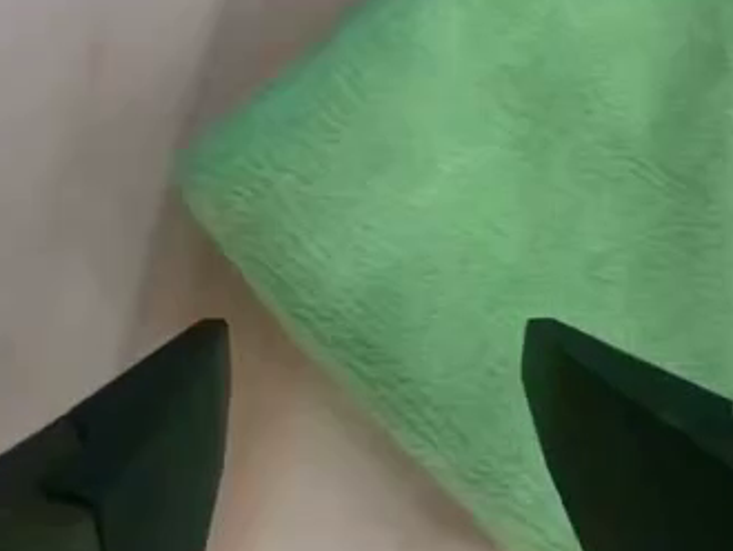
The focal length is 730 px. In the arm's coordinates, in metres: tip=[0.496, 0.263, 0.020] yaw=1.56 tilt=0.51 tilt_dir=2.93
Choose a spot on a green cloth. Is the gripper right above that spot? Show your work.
Green cloth: pixel (645, 129)
Where the gripper would land: (377, 348)
Gap right in the picture ≈ 0.054 m
Gap up in the picture ≈ 0.042 m
Picture right, in the arm's axes = (cos(yaw), sin(yaw)) = (cos(1.56), sin(1.56)) = (0.011, 1.000)
Picture up, in the arm's axes = (-sin(yaw), cos(yaw)) = (-1.000, 0.011)
Move = gap right × picture right + gap up × picture up = 0.054 × (0.011, 1.000) + 0.042 × (-1.000, 0.011) = (-0.041, 0.054) m
Goal = tip + move = (0.496, 0.263) + (-0.041, 0.054) = (0.455, 0.317) m
Length of the move = √((-0.041)² + 0.054²) = 0.068 m
Lined up (within 0.02 m)? 0.068 ≥ 0.02, so no
